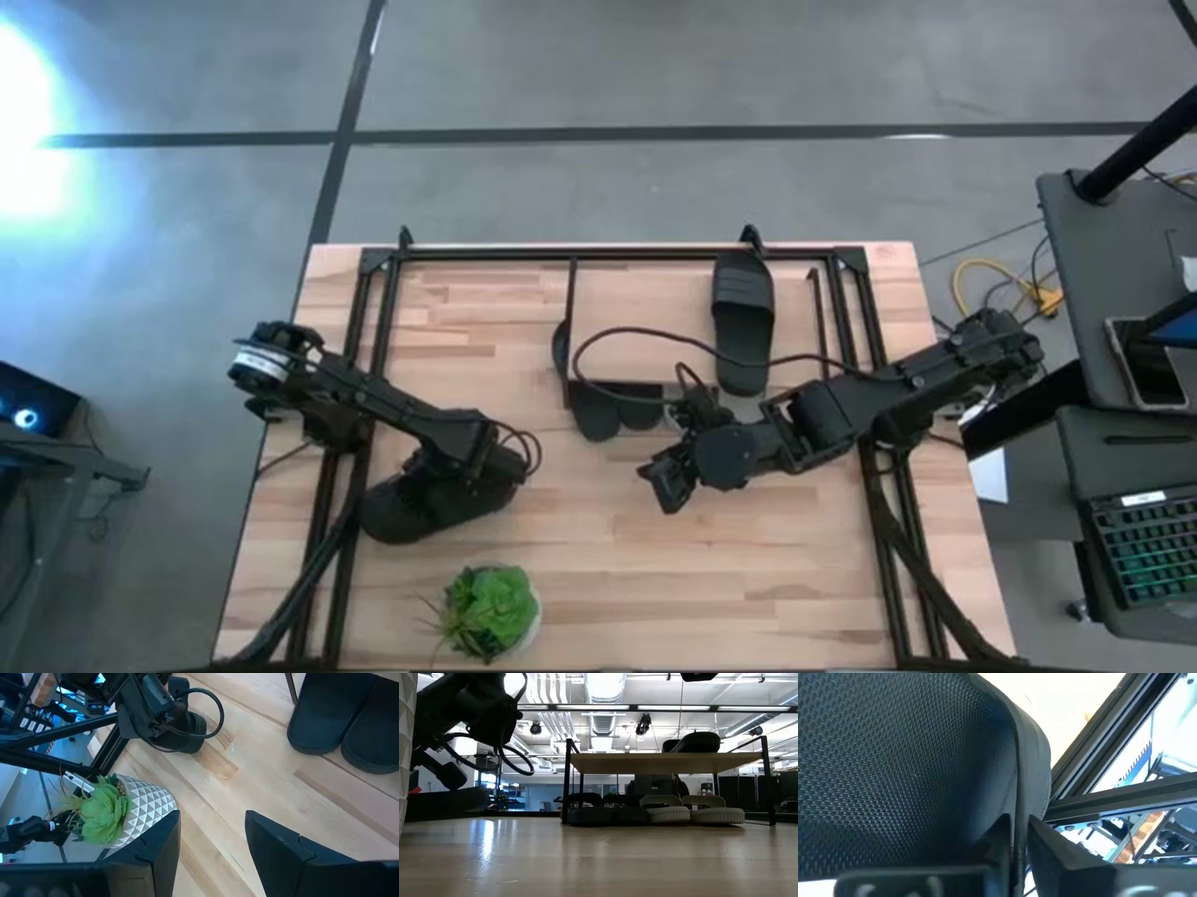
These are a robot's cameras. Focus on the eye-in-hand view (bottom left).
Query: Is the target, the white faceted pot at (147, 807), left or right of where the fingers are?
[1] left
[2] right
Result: 1
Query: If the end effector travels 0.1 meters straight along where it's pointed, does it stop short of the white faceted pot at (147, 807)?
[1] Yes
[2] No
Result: 1
